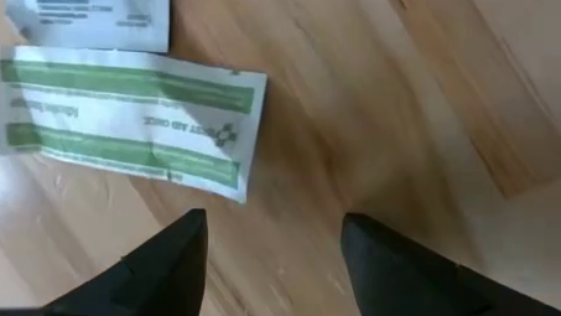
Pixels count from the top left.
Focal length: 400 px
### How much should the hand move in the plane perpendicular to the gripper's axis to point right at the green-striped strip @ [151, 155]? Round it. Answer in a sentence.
Jog 4cm to the left and 2cm up.

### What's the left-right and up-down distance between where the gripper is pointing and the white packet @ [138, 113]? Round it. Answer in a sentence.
Move 4cm to the left and 3cm up.

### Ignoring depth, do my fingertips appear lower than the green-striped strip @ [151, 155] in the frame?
Yes.

